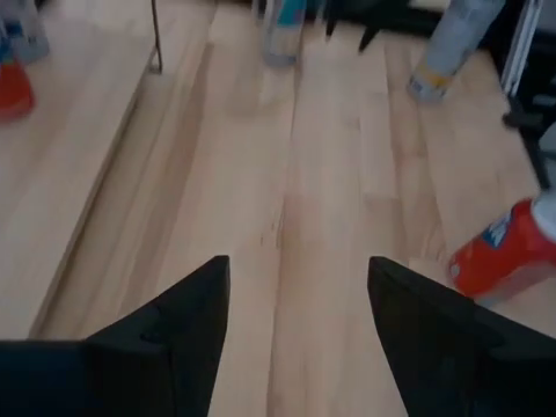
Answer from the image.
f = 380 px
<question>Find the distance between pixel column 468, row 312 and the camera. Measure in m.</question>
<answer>About 0.072 meters</answer>
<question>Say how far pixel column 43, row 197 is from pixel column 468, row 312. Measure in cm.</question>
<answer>About 35.4 centimeters</answer>
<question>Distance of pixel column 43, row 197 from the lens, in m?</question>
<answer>About 0.327 meters</answer>
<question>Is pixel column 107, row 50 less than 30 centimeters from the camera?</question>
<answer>No</answer>
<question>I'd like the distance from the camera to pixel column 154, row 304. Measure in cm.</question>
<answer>About 7.2 centimeters</answer>
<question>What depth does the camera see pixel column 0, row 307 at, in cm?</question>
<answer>About 27.2 centimeters</answer>
